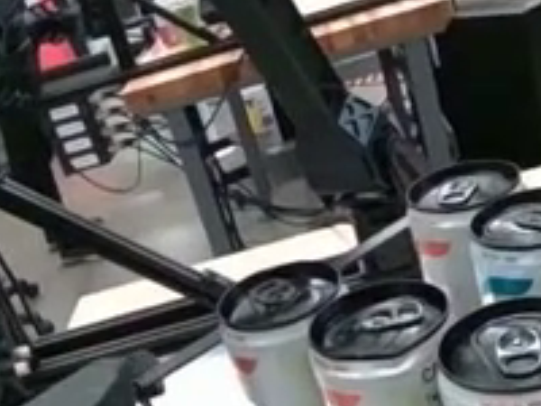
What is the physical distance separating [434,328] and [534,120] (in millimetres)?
2561

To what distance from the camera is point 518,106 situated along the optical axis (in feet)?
9.003

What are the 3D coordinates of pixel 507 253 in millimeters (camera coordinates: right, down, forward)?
(93, 20, 340)

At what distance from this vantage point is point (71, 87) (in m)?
2.135

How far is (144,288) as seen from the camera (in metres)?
0.908

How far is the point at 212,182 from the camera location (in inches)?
79.84

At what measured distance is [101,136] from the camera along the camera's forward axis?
2.155 m

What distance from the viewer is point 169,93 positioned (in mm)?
1904

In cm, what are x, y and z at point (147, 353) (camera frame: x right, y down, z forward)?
(-10.8, 13.3, 77.1)

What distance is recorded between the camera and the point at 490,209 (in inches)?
14.68

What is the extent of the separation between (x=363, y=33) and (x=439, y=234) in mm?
1573

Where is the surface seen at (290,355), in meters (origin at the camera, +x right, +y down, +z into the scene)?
(0.008, 0.060, 0.339)

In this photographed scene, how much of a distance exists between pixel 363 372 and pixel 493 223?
0.106 m

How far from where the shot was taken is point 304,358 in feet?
1.112

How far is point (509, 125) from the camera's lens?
2.784 metres
